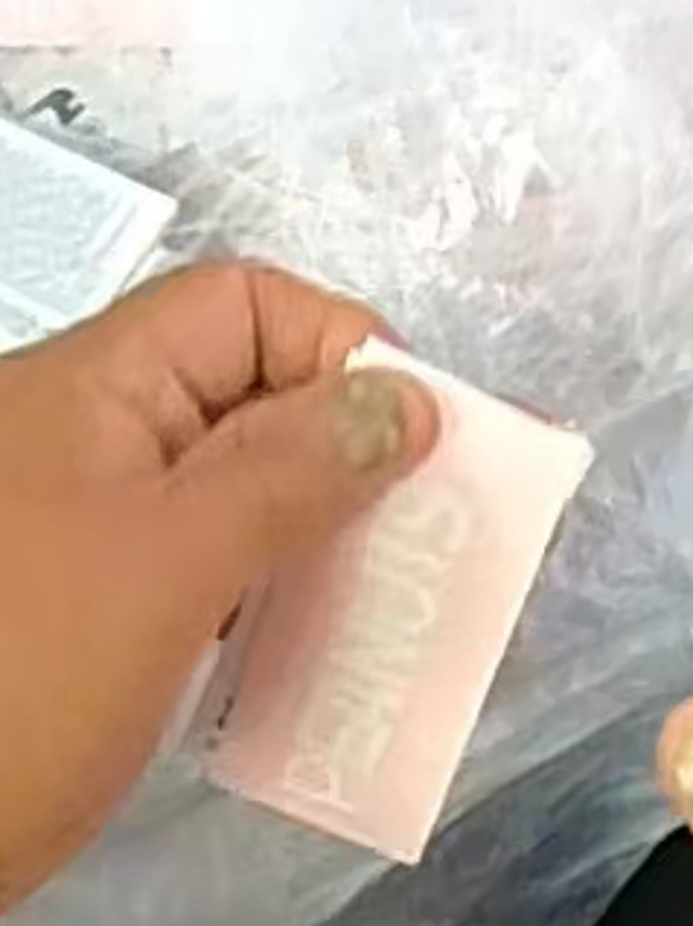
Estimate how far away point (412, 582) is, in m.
0.312
